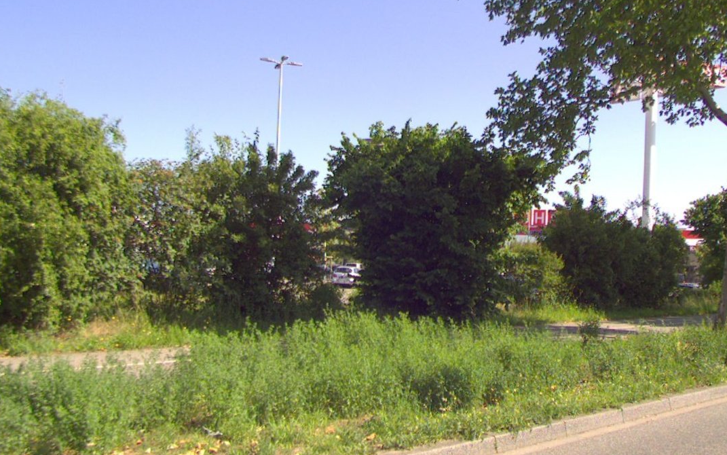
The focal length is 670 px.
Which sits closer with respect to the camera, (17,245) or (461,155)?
(17,245)

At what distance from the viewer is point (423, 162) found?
15.8 m

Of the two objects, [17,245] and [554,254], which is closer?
[17,245]

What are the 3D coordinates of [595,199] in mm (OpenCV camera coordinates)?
(8300, -963, 24025)

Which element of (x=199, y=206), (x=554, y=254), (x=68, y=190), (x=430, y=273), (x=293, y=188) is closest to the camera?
(x=68, y=190)

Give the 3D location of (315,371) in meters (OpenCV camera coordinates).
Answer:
(-0.45, 1.30, 6.31)

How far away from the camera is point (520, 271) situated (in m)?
21.1

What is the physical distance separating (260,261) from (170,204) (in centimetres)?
235

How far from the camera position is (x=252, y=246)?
14.6 meters

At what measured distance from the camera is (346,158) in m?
18.6

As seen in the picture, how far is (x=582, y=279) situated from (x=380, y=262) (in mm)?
8984

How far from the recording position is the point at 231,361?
700 cm

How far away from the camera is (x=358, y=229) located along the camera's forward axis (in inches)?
718

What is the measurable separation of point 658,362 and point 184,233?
9481 mm

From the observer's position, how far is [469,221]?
55.4 ft

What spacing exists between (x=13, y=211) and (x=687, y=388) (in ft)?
33.2

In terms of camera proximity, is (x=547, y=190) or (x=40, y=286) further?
(x=547, y=190)

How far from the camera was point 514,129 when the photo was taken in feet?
50.8

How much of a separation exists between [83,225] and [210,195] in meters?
3.40

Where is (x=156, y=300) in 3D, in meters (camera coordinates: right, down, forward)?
(-4.31, 1.47, 14.09)

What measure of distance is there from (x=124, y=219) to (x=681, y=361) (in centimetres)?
910

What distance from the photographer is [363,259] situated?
58.0ft

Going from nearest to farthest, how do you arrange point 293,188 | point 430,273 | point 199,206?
1. point 199,206
2. point 293,188
3. point 430,273
